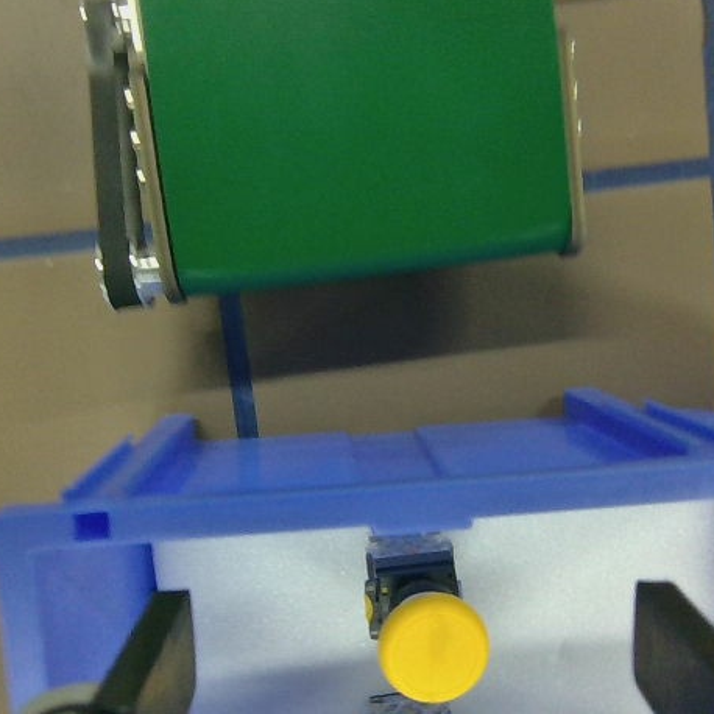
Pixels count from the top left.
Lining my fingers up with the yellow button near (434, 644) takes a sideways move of 15 millimeters right.
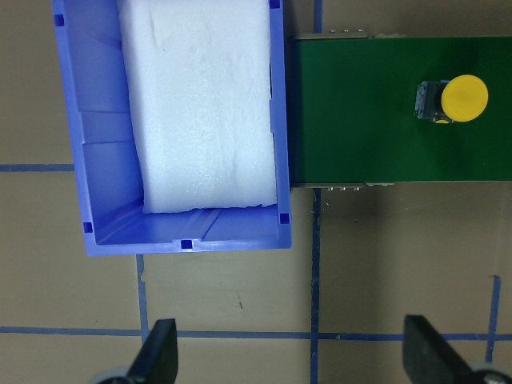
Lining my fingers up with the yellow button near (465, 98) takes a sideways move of 162 millimeters right.
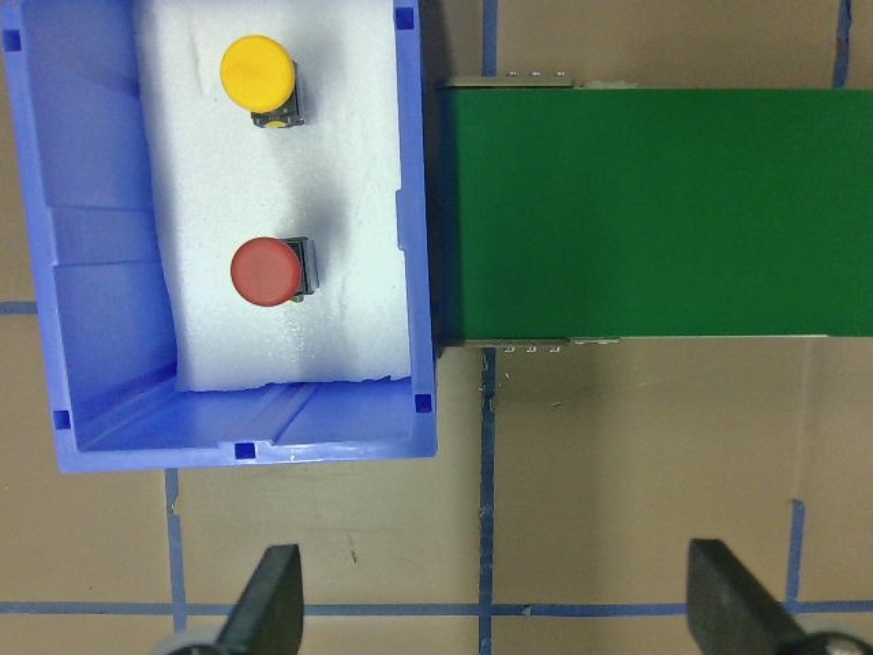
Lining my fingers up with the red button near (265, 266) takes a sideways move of 109 millimeters left.
